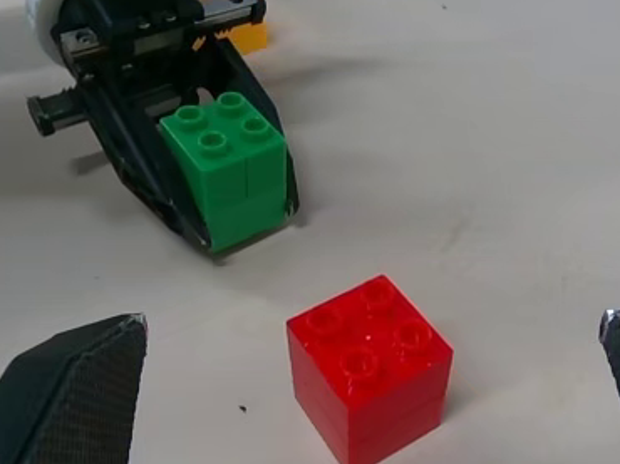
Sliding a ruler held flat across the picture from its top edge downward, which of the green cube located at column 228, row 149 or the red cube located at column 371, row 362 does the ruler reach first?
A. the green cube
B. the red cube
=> A.
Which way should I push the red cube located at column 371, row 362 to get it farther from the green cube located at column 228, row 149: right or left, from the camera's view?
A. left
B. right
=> B.
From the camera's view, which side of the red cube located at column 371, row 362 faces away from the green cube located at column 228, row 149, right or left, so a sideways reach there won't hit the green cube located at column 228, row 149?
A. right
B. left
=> A.
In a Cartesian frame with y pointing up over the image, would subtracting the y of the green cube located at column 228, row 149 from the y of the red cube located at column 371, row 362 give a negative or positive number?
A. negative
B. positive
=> A.
